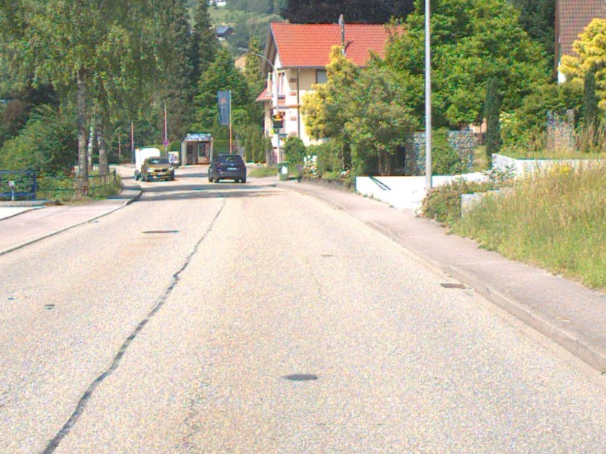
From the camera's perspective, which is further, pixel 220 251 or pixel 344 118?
pixel 344 118

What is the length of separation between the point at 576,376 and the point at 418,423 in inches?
84.3

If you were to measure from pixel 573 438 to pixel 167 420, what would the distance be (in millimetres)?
2350

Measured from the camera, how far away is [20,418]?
7224mm

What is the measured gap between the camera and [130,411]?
740 centimetres

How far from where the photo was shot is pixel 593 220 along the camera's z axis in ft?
50.9

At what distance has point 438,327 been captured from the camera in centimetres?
1108

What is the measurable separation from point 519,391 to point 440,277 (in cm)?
749

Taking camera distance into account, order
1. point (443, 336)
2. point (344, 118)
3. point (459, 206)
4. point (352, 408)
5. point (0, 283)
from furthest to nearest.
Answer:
point (344, 118)
point (459, 206)
point (0, 283)
point (443, 336)
point (352, 408)

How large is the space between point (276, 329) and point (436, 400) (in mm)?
3490

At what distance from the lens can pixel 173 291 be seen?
1396 centimetres

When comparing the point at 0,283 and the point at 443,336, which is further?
the point at 0,283

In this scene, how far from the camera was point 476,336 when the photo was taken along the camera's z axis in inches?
417

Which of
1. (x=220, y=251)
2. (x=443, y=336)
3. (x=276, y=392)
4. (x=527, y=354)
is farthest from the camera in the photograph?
(x=220, y=251)

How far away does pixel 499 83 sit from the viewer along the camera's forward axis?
54.9 metres

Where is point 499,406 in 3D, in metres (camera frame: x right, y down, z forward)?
(1.23, 1.07, 7.59)

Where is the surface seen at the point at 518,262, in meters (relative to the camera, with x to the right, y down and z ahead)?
(2.88, 0.45, 16.16)

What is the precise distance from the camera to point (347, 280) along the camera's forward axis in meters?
15.3

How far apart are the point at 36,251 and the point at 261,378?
1384 centimetres

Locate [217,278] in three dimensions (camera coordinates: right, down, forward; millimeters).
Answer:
(-1092, 631, 15460)

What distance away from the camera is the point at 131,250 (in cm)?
2058

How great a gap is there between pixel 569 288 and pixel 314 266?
16.5 ft

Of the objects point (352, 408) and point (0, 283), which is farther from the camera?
point (0, 283)
